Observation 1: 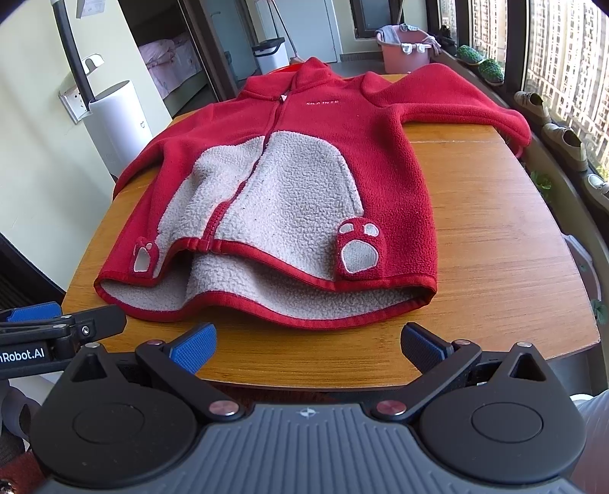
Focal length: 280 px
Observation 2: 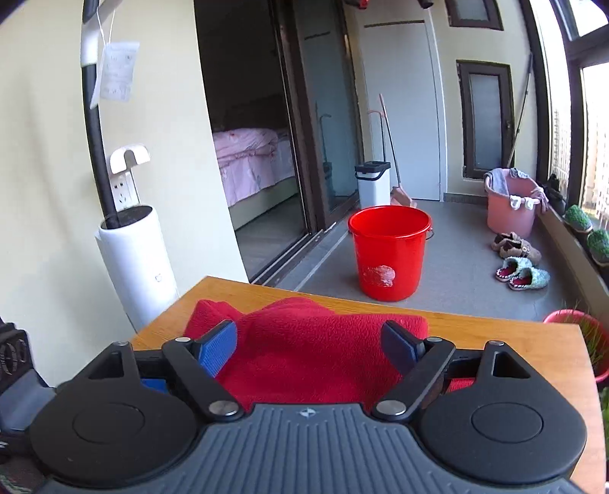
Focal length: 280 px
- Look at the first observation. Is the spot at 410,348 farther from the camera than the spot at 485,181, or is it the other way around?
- The spot at 485,181
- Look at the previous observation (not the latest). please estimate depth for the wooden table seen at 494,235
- 21.1cm
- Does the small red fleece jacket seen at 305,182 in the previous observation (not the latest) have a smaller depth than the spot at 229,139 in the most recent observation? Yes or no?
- Yes
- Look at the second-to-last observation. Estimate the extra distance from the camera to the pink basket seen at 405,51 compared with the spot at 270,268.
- 119.2cm
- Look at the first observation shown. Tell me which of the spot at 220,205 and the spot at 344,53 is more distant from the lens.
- The spot at 344,53
